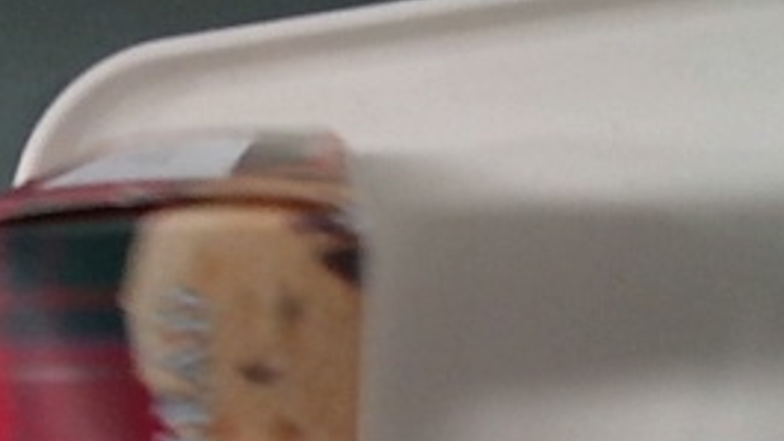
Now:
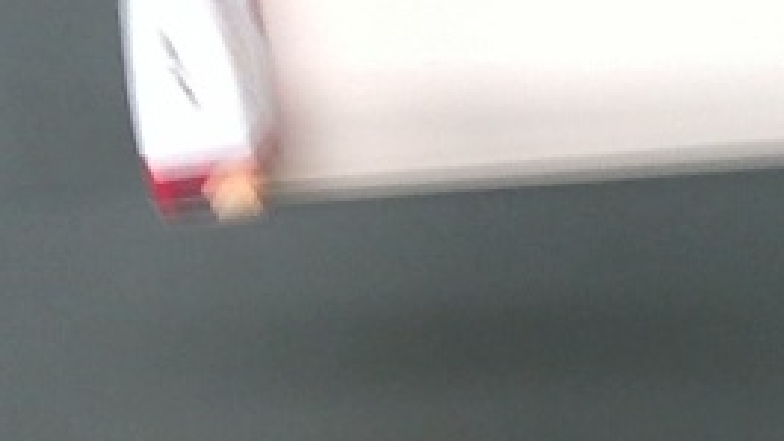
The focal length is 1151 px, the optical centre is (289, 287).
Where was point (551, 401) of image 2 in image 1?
out of view
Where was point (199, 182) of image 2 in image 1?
out of view
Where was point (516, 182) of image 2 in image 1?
out of view
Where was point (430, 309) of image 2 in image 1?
out of view
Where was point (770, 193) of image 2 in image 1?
out of view
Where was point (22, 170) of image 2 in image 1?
out of view
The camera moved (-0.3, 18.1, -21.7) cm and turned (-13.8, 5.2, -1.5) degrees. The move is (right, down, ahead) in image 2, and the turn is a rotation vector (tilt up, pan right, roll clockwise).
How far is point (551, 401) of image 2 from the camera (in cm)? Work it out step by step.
Match in image 1: out of view, so can't triangulate
Estimated depth: about 53.1 cm
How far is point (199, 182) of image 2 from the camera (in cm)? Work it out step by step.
Match in image 1: out of view, so can't triangulate
Estimated depth: about 43.2 cm
